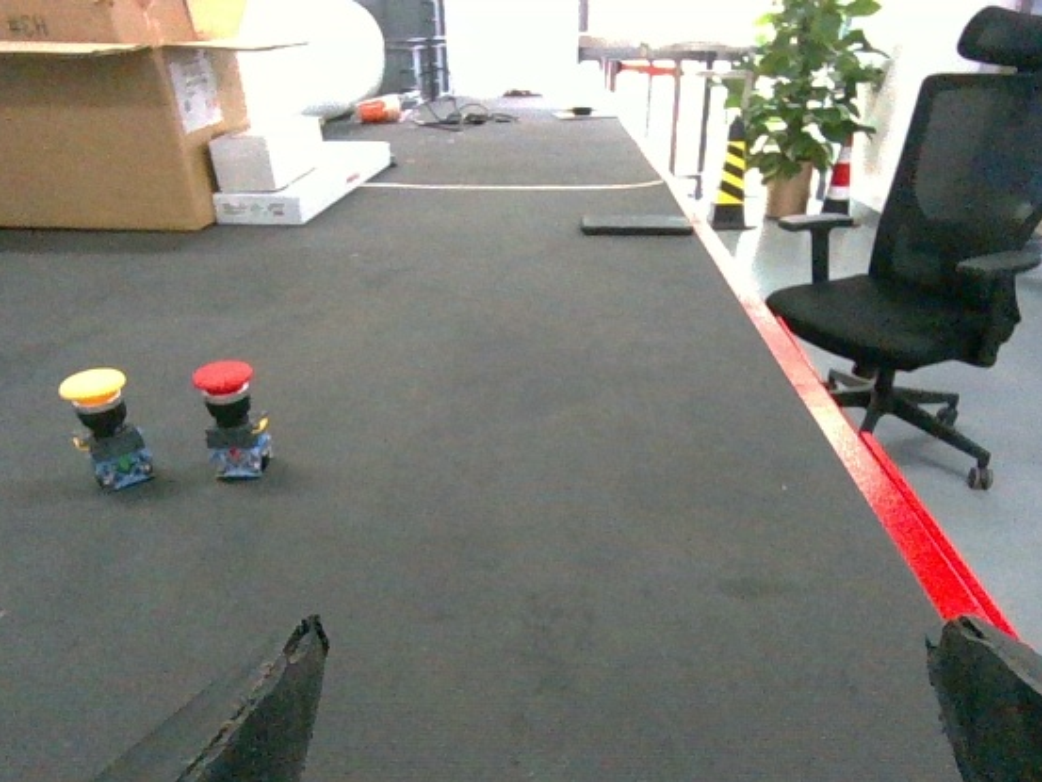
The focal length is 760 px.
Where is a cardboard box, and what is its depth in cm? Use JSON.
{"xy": [262, 159], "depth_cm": 112.3}
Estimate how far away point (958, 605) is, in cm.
42.8
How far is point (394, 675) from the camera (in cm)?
37.7
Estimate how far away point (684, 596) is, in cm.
43.2
